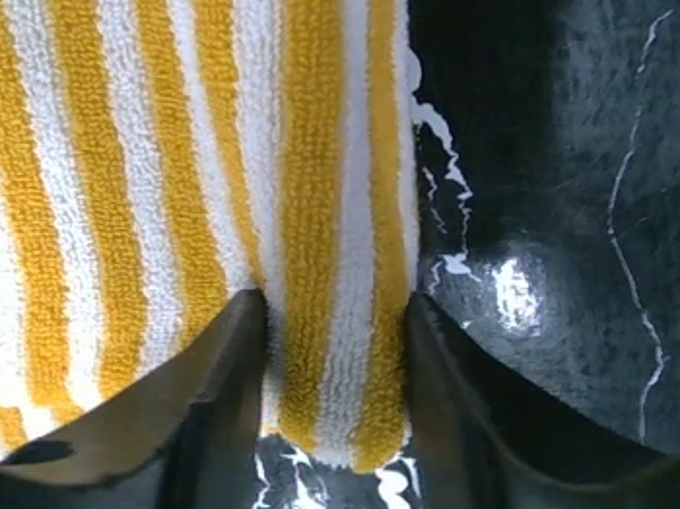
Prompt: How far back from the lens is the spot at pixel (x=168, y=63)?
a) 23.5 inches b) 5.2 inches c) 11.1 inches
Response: b

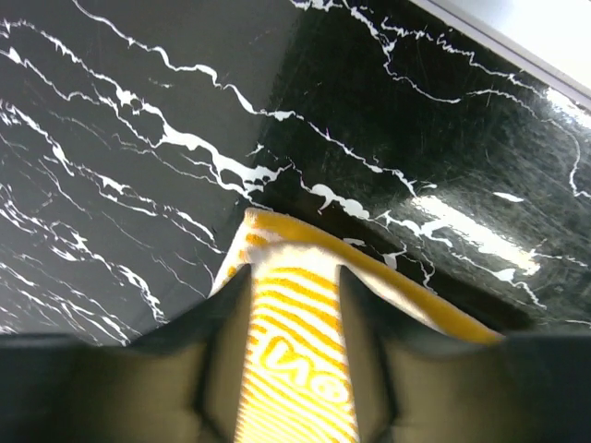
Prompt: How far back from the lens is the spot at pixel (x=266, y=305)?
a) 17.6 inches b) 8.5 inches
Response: b

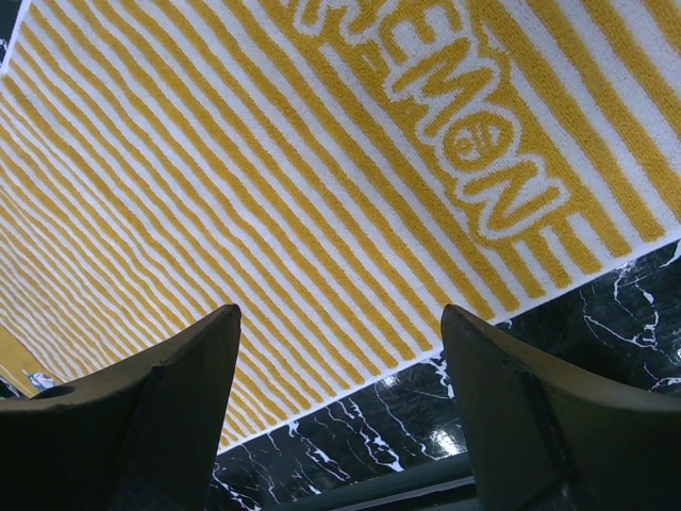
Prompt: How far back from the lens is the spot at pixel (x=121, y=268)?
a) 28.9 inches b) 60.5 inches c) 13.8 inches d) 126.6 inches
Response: c

